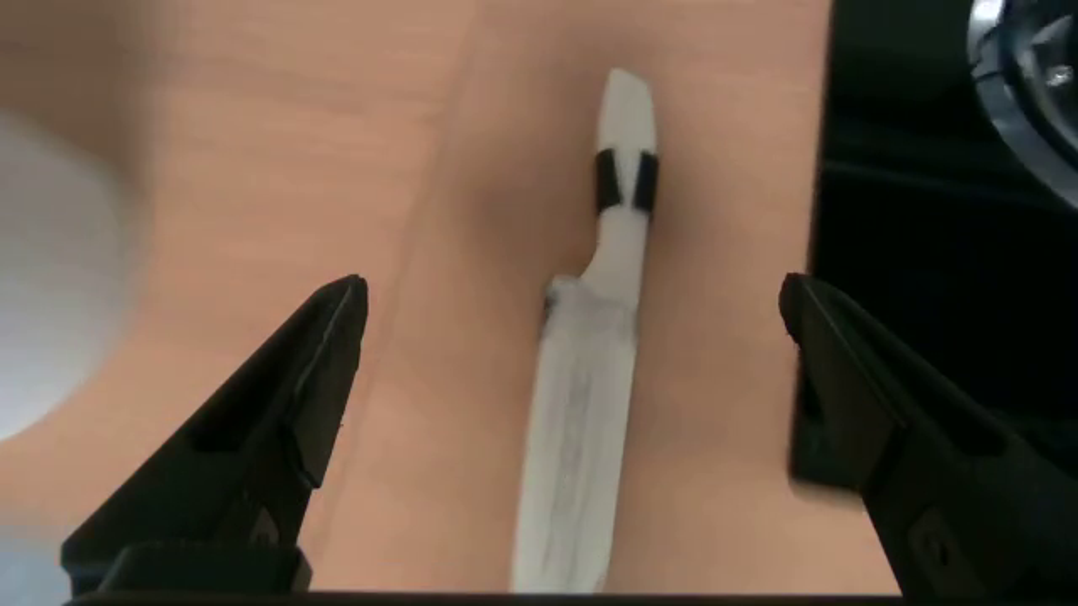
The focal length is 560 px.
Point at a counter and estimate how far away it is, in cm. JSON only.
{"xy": [337, 101], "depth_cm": 32.4}
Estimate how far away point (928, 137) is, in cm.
30.0
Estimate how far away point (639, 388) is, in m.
0.271
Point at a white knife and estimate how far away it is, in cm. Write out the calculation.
Position in the image: (581, 421)
Edges: (544, 328), (636, 340)
Size in pixels = √((636 − 544)² + (340 − 328)²) = 93 px
Physical size ≈ 4.4 cm
Distance from the camera = focal length × physical size / size in pixels = 560 × 4.4 / 93 = 26.5 cm
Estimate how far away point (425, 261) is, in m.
0.294
